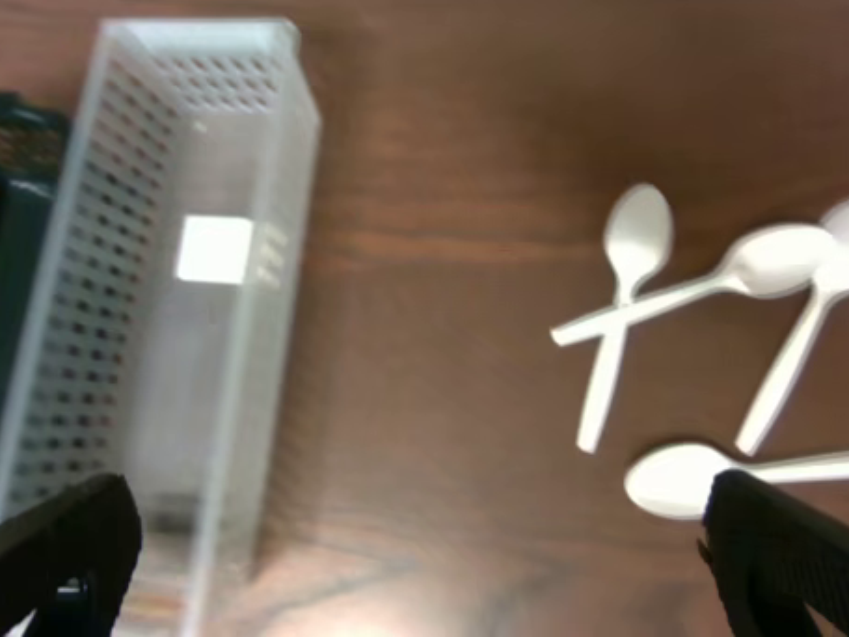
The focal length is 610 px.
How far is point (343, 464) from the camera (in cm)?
37.3
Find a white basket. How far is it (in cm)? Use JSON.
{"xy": [151, 351], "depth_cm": 40.5}
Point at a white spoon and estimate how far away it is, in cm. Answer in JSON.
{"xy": [773, 257], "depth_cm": 35.7}
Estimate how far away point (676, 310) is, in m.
0.364
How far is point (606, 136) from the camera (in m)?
0.393
